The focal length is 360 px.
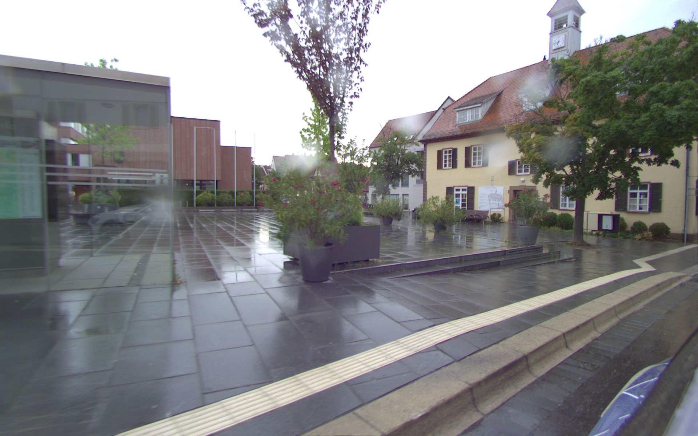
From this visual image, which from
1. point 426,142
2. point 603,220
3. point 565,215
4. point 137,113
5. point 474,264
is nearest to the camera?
point 137,113

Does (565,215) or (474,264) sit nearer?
(474,264)

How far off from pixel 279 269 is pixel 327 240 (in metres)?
0.99

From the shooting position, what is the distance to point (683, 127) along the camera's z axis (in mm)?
10779

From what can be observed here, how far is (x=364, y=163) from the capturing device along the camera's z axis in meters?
30.1

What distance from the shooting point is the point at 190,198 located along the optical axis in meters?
38.7

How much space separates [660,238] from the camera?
1777cm

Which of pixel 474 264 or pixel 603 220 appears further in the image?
pixel 603 220

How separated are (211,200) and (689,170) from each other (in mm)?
36253

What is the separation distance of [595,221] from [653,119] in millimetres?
10565

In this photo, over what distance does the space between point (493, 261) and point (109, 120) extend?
8.63 meters

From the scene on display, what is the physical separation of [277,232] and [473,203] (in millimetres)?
24417

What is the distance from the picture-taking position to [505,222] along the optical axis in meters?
25.4

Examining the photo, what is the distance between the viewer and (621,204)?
20.0m

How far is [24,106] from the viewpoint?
544cm

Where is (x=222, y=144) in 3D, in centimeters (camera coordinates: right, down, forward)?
(-1491, -813, 4418)

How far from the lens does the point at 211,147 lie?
41405 mm

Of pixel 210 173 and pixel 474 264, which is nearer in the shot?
pixel 474 264

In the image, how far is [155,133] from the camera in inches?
1533

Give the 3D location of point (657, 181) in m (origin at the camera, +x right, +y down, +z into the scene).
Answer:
(16.32, -1.61, 18.80)

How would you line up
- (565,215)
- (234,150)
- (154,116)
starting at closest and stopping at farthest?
(154,116) < (565,215) < (234,150)

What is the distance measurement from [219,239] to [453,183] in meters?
22.3

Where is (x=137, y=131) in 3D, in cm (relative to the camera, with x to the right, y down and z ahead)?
(-2188, -839, 3824)
